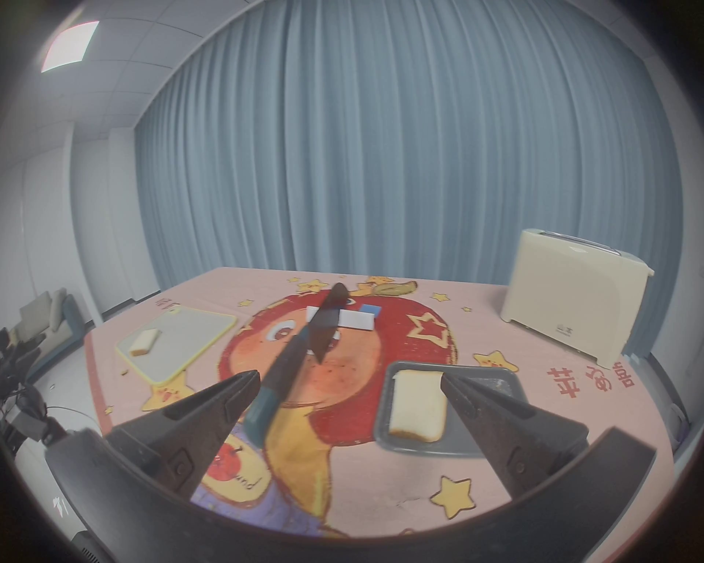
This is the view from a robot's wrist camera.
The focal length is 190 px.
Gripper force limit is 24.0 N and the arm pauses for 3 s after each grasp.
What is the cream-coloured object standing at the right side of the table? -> It is a toaster.
Find the distance between pixel column 312, row 195 and the bread at pixel column 417, row 405. [mm] -> The distance from pixel column 312, row 195 to the bread at pixel column 417, row 405 is 1081 mm.
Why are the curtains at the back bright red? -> They aren't red; they're blue-grey.
How far into the scene is pixel column 424, row 419, counting from the camera? [mm] -> The camera sees pixel column 424, row 419 at a depth of 139 mm.
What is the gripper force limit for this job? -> The gripper force limit is 24.0 N.
Depth to the bread at pixel column 417, row 405, please. [mm] -> The estimated depth of the bread at pixel column 417, row 405 from the camera is 153 mm.
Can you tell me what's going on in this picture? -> A dark gripper is over a table with a cartoon-print cover, which holds slices of bread on a tray and a board, along with other items, in front of a long curtain.
For my depth test, please say which of pixel column 337, row 377 and pixel column 238, row 330 is the farther object. -> When pixel column 337, row 377 and pixel column 238, row 330 are compared by camera distance, the farther is pixel column 238, row 330.
